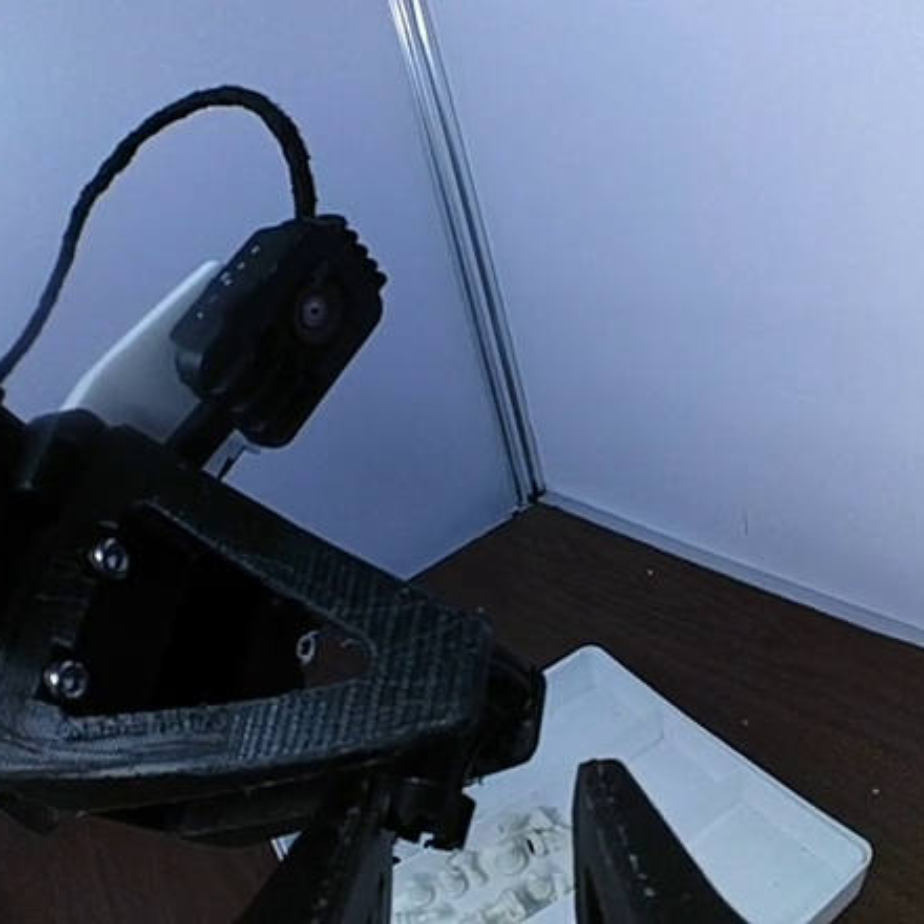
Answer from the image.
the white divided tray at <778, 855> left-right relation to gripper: right
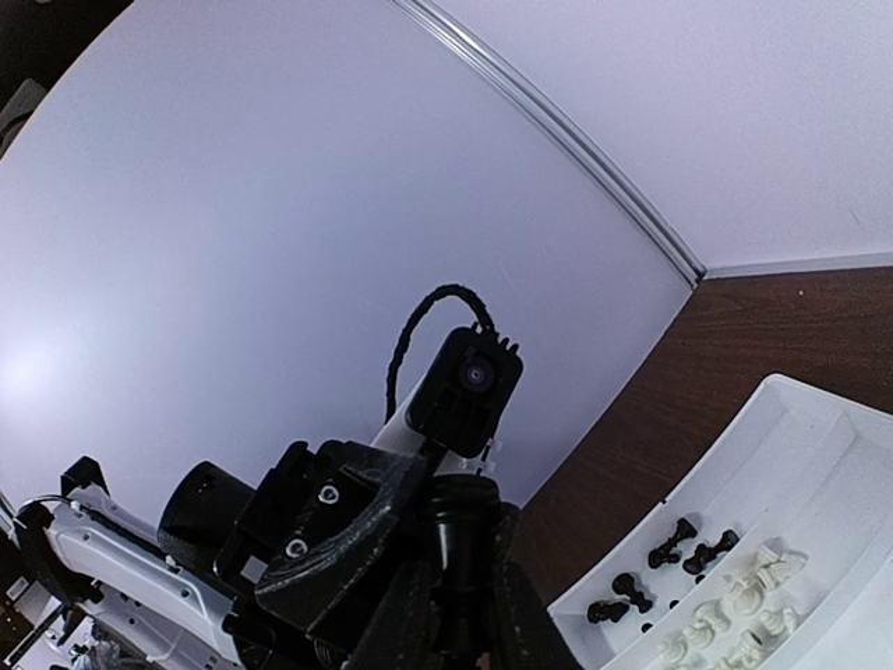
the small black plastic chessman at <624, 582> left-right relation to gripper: right
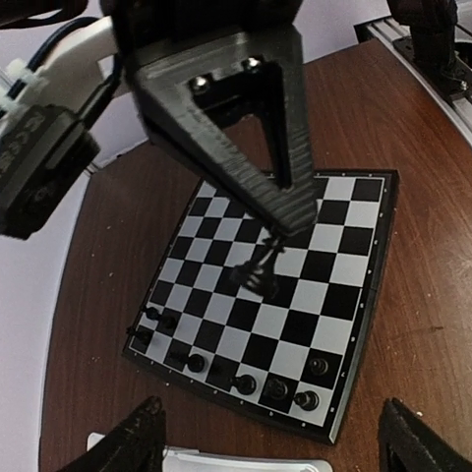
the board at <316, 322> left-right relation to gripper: right
